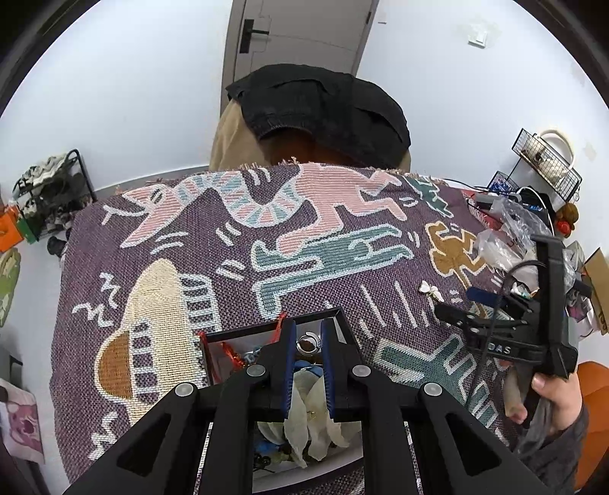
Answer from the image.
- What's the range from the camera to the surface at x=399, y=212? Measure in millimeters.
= 368
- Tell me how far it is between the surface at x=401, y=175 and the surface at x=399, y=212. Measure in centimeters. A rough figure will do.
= 12
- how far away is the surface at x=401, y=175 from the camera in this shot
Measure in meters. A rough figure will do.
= 0.43
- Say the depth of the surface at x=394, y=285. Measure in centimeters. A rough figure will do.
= 27
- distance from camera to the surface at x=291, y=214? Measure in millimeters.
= 309
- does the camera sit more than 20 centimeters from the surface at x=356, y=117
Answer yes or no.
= yes
